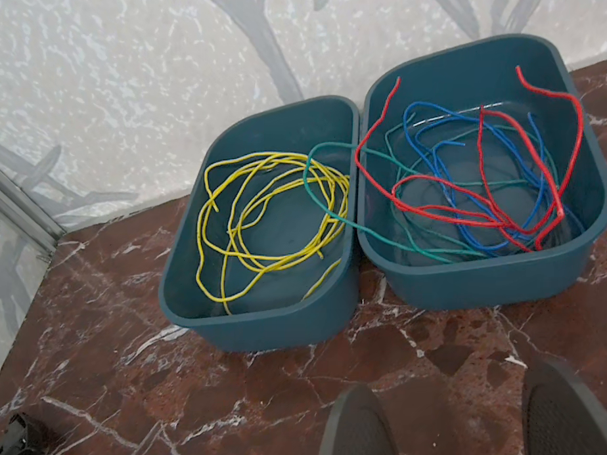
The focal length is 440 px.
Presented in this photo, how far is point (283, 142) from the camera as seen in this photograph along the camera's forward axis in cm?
49.1

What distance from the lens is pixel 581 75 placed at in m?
0.438

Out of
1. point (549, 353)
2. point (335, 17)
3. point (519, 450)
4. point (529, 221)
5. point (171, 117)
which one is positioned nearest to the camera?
point (519, 450)

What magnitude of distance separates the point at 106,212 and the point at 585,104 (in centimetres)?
59.1

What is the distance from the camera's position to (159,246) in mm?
516

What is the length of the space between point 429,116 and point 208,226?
244mm

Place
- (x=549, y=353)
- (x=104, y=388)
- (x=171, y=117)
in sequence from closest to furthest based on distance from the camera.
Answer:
(x=549, y=353)
(x=104, y=388)
(x=171, y=117)

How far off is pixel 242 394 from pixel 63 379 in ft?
0.676

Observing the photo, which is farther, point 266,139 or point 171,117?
point 171,117

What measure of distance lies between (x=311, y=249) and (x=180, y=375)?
0.155 m

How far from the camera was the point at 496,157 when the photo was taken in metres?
0.403

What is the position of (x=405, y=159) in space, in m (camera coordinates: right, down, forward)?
(0.102, -0.061, 0.439)

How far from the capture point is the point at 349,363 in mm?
330

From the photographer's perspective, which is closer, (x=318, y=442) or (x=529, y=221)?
(x=318, y=442)

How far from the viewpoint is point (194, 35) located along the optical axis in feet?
1.578

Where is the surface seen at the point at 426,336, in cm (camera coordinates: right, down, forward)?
(9.2, 7.7, 32.2)

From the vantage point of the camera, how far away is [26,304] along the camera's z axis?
0.605 meters

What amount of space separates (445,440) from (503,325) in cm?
8.8

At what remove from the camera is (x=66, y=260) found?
57.0 centimetres

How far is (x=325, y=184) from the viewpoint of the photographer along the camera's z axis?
467 mm

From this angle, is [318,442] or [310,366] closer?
[318,442]

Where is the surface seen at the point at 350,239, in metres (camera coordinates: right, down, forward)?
(0.035, 0.009, 0.317)

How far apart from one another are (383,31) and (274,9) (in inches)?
4.46
